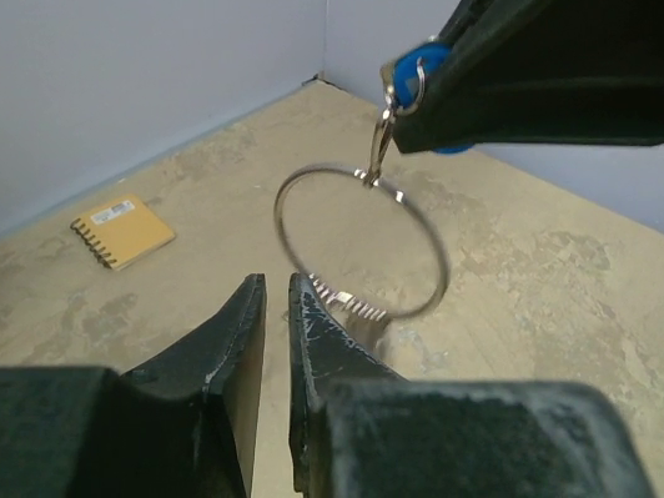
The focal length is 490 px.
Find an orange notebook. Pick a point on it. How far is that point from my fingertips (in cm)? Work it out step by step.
Where the fingertips would meet: pixel (277, 284), depth ≈ 14.8 cm
Orange notebook: pixel (121, 230), depth ≈ 57.0 cm
Forward = object depth - fingertip depth = 57.0 - 14.8 = 42.2 cm
Right of the fingertips ≈ -20.7 cm
Down from the fingertips ≈ 0.7 cm
Straight-line distance = √(forward² + right² + down²) = √(42.2² + (-20.7)² + 0.7²) = 47.0 cm
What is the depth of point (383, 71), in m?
0.153
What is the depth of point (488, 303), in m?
0.511
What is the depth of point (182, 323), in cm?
48.6
